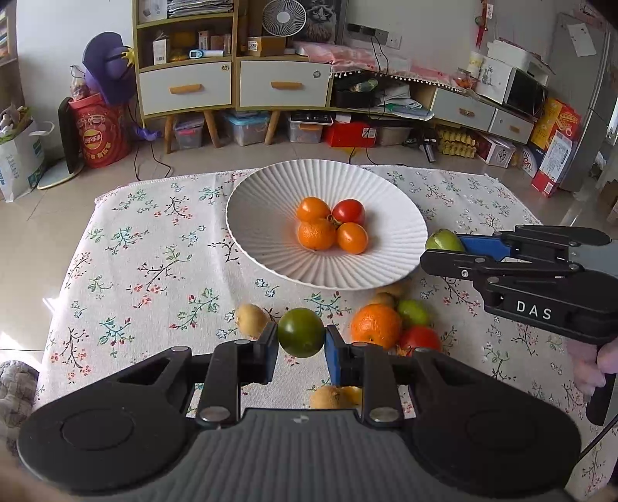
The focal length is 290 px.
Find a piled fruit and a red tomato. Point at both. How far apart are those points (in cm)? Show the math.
Piled fruit: at (323, 229), depth ≈ 27.5 cm
Red tomato: at (348, 211), depth ≈ 29.9 cm
Gap across the image ≈ 3.6 cm
Depth gap = 29.9 − 27.5 = 2.4 cm
Distance = √(gap across the image² + depth gap²) = √(3.6² + 2.4²) = 4.3 cm
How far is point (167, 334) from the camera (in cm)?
22.4
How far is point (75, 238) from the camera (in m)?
0.730
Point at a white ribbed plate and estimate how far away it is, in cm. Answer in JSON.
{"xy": [260, 211], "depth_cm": 30.2}
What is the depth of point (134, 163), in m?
1.025
